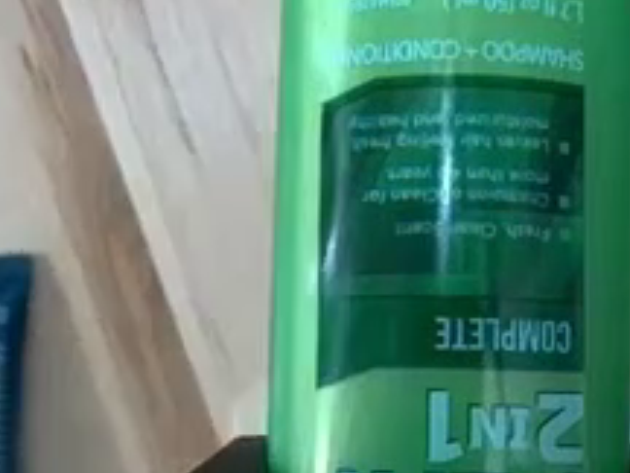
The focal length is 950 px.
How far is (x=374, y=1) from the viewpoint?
0.094 metres

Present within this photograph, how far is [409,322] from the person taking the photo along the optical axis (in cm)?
8.7

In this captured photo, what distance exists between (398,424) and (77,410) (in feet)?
0.492

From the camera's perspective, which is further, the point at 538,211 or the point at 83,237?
the point at 83,237

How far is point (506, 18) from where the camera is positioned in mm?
91

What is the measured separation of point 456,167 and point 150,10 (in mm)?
158

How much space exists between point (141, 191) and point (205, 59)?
0.113ft

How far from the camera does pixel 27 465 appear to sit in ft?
0.714

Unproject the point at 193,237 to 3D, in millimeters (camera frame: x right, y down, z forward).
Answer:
(-28, 1, 225)

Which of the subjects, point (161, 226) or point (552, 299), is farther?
point (161, 226)

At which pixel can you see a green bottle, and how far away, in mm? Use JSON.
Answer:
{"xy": [444, 331], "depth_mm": 86}

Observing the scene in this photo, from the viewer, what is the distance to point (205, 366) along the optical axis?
0.221 metres

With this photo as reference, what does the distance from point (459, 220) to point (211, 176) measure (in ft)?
0.473

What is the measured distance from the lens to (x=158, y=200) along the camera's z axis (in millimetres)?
226

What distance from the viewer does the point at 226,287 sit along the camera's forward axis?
0.733 feet

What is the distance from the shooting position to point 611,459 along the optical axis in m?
0.088

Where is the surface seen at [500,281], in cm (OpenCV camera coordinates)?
(1.7, 0.4, 8.7)

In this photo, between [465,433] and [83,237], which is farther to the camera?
[83,237]
